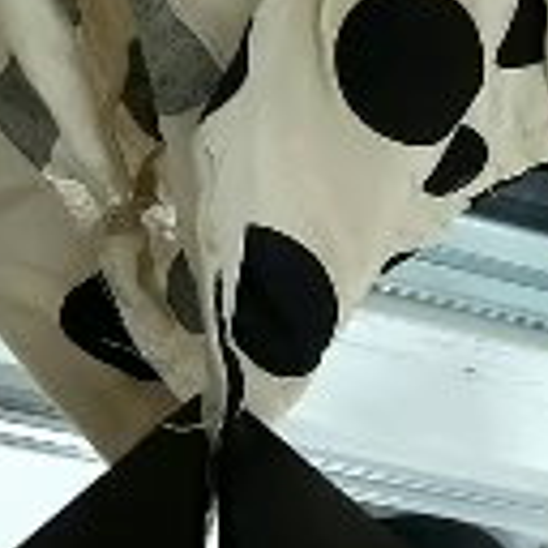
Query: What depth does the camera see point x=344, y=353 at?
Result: Roughly 38.4 cm
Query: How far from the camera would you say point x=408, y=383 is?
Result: Roughly 39.4 cm
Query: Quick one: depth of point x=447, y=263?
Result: Roughly 36.4 cm
